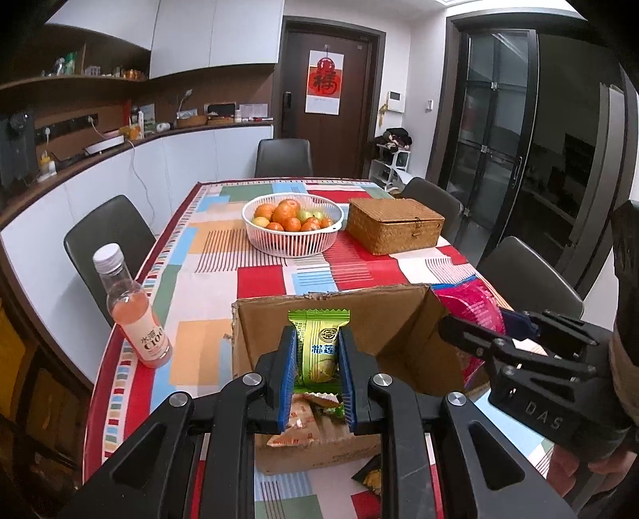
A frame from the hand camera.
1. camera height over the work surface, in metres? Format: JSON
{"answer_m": 0.316}
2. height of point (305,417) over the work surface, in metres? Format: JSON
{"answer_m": 0.039}
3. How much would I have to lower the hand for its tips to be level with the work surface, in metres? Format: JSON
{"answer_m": 0.210}
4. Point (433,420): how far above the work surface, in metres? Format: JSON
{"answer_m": 0.243}
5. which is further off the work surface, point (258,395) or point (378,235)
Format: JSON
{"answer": "point (258,395)"}
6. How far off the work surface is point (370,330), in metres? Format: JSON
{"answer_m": 0.083}
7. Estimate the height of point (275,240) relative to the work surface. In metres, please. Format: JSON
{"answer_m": 0.047}
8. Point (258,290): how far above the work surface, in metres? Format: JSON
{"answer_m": 0.000}
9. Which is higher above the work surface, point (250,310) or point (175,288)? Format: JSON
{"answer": "point (250,310)"}
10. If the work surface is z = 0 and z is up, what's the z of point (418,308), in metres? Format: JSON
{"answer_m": 0.111}
